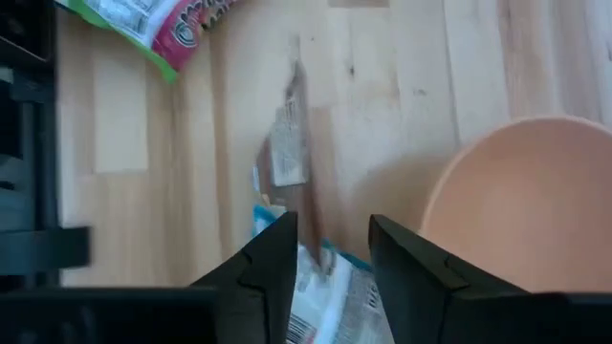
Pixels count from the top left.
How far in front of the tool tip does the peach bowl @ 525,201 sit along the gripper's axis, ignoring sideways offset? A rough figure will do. 11 centimeters
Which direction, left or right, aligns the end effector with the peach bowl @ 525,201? Right
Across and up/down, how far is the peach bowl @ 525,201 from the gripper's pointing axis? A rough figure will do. Right 15 centimeters, down 4 centimeters
